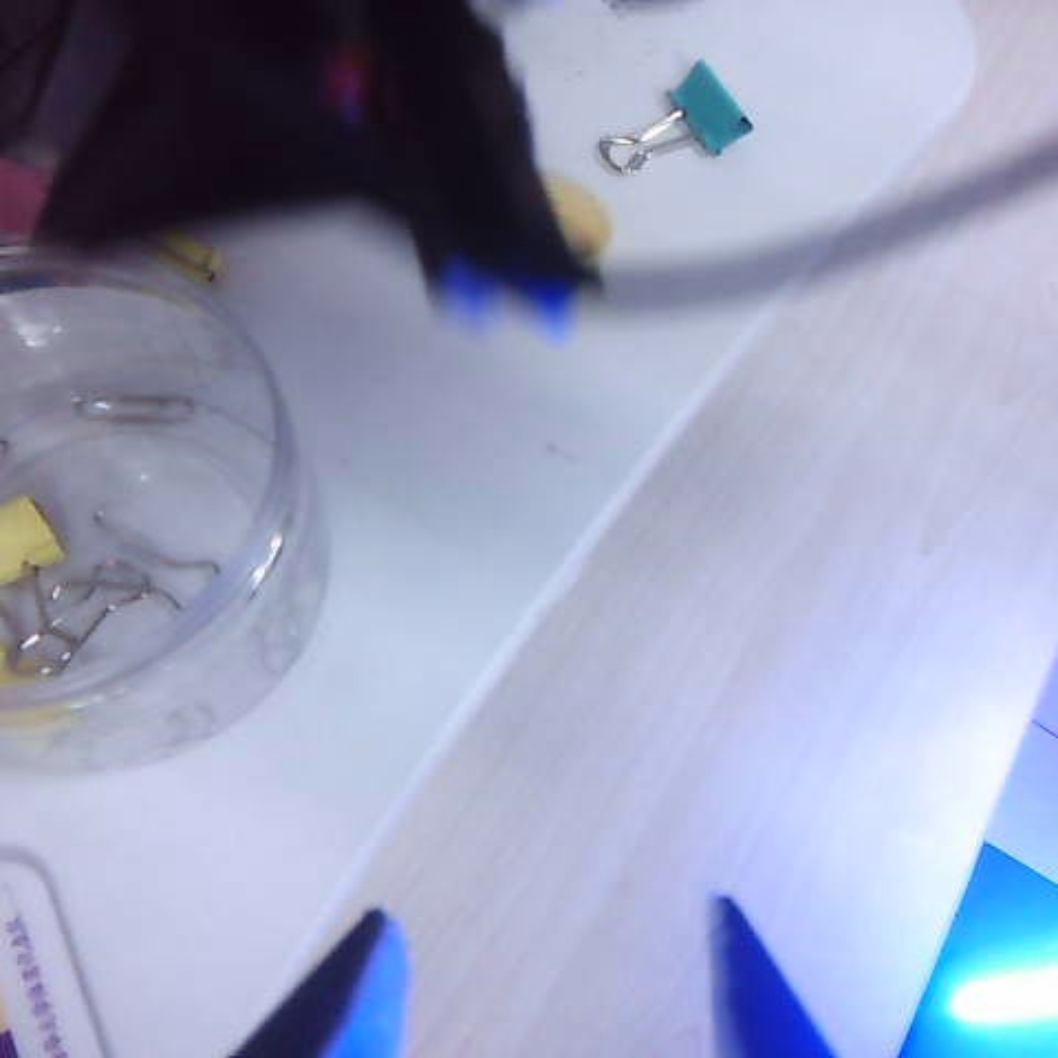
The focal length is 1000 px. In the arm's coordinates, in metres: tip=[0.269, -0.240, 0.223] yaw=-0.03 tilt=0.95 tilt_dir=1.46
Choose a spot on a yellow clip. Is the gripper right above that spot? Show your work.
Yellow clip: at (9, 538)
Where the gripper would land: (522, 978)
Gap right in the image ≈ -0.130 m
Gap up in the image ≈ 0.091 m
Image right, in the arm's axes = (cos(yaw), sin(yaw)) = (cos(-0.03), sin(-0.03)) = (1.000, -0.030)
Image up, in the arm's axes = (-sin(yaw), cos(yaw)) = (0.030, 1.000)
Move = gap right · image right + gap up · image up = -0.130 · (1.000, -0.030) + 0.091 · (0.030, 1.000) = (-0.127, 0.095) m
Target = tip + move = (0.269, -0.240) + (-0.127, 0.095) = (0.142, -0.145) m
Distance to move = √((-0.127)² + 0.095²) = 0.159 m
Lined up (within 0.02 m)? 0.159 ≥ 0.02, so no
